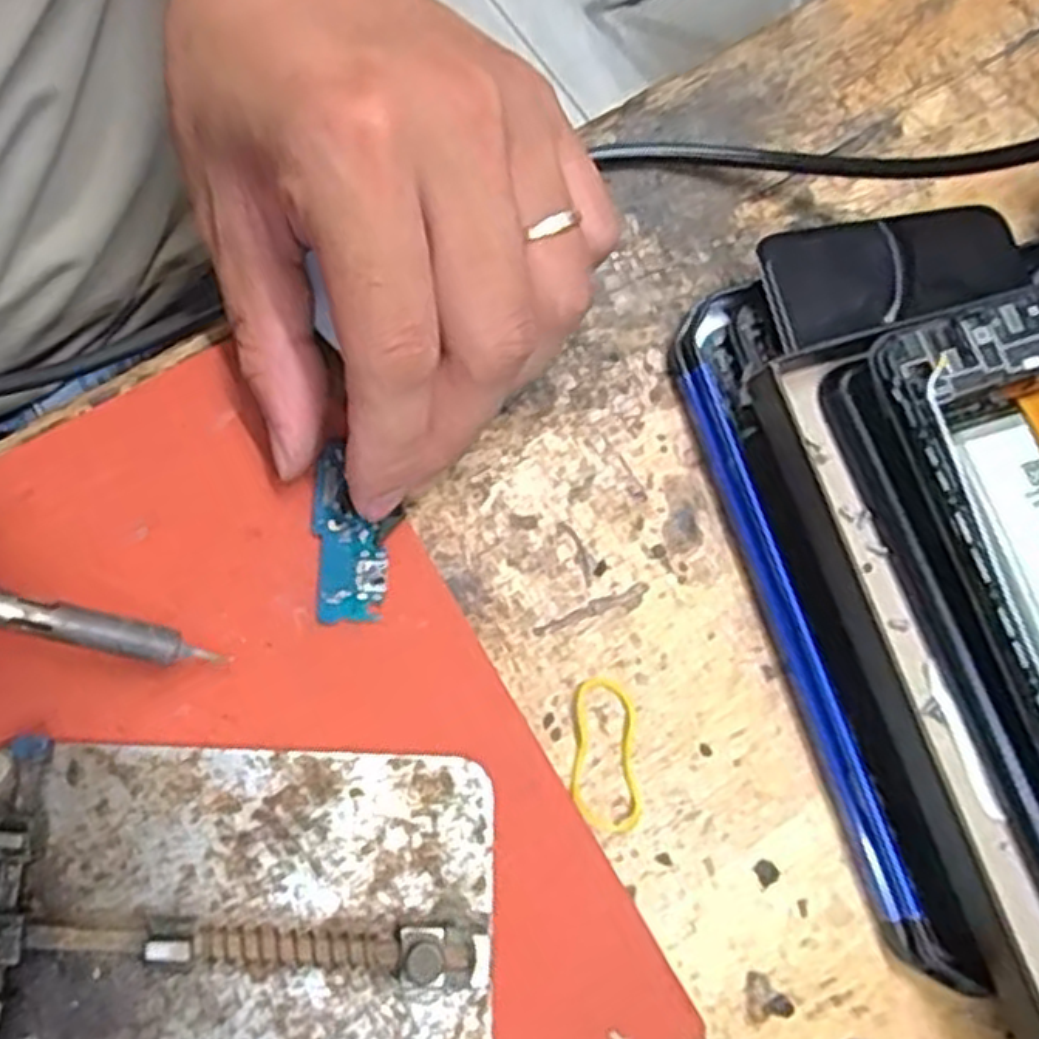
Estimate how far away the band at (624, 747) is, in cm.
24.5
